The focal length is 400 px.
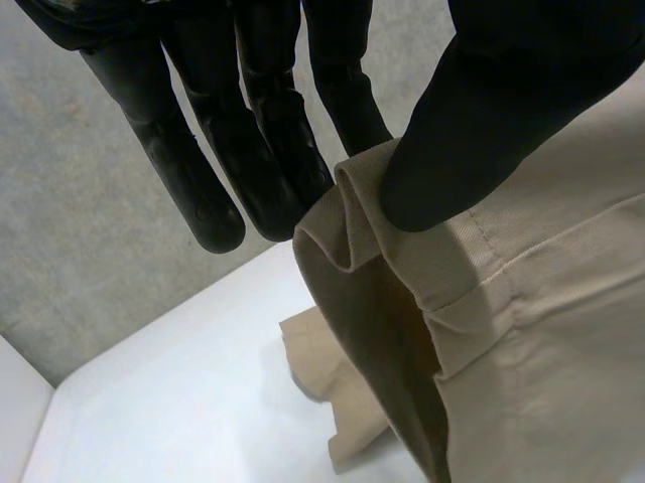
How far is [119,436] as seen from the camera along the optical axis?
516mm

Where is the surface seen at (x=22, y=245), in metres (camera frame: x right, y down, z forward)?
(-0.531, 0.000, 0.691)

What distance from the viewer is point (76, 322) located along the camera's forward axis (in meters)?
0.749

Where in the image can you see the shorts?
[545,333]

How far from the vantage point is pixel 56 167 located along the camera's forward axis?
0.687m

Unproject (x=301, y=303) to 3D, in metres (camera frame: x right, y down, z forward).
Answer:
(-0.034, 0.093, 0.631)

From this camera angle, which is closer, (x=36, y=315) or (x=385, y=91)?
(x=36, y=315)

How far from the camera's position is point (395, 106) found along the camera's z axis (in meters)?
0.933

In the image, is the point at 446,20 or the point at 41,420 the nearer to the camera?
the point at 41,420

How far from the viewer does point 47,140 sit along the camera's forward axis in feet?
2.212

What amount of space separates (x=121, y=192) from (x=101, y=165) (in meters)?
0.058

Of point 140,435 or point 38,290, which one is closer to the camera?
point 140,435

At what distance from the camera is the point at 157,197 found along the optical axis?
76.3 cm

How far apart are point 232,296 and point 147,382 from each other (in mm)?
209

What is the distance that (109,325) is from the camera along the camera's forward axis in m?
0.773

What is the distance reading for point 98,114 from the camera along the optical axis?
69.3cm

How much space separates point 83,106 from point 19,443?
21.33 inches

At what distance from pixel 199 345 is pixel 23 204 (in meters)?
0.397
